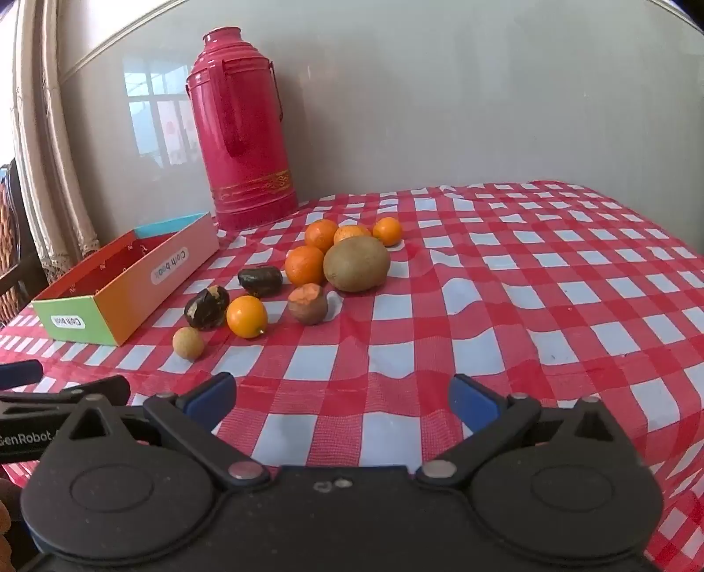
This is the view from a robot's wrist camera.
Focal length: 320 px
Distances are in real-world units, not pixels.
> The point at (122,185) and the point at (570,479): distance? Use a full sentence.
The distance from the point at (122,185) to the point at (570,479) is 91.6 cm.
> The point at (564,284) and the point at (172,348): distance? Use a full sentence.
The distance from the point at (564,284) to the point at (172,348) is 34.0 cm.
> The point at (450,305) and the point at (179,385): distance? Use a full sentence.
The distance from the point at (450,305) to the point at (179,385) is 20.7 cm.
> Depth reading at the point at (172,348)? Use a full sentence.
The distance between the lens and the point at (172,348) is 25.0 cm.
